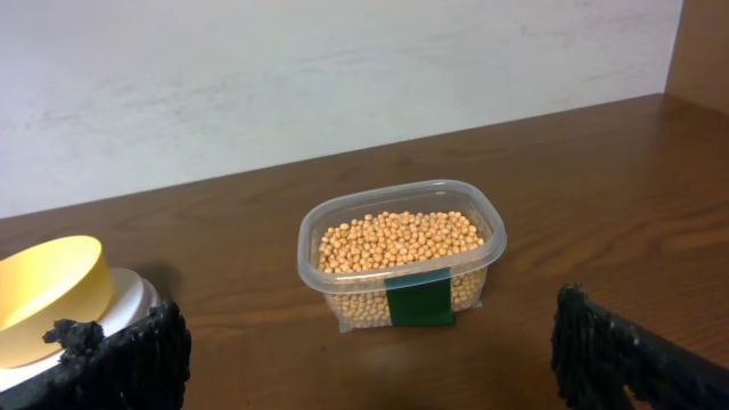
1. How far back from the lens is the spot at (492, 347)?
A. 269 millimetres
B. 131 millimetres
A
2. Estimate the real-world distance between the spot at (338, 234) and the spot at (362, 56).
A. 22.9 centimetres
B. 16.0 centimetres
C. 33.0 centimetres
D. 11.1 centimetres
C
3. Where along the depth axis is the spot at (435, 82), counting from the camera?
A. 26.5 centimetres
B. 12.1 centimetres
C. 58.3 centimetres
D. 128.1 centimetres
C
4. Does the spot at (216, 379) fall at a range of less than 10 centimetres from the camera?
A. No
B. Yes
A
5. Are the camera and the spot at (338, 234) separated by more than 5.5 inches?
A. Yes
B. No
A
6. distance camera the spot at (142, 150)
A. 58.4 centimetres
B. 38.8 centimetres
A
